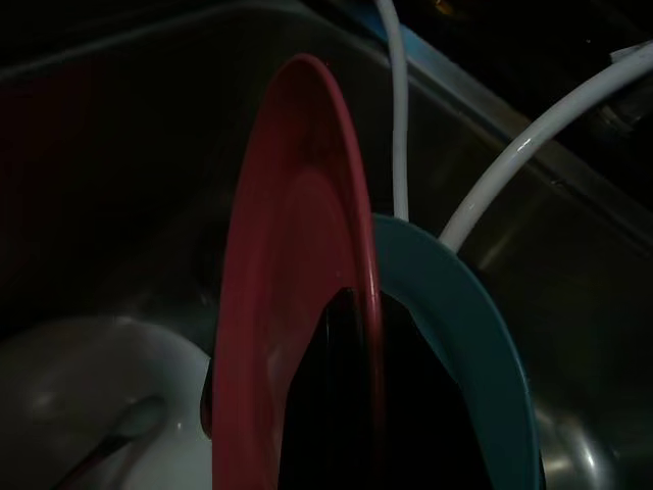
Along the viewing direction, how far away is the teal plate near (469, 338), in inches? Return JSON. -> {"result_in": 6.2}
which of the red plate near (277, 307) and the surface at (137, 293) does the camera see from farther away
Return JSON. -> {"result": "surface at (137, 293)"}
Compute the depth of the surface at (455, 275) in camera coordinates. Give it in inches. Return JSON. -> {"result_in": 6.5}
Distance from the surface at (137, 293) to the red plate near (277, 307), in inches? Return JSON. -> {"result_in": 5.2}
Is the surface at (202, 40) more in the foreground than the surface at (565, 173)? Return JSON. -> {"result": true}
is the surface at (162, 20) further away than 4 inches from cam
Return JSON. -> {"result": true}
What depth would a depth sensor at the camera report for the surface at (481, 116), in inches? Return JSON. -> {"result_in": 11.5}
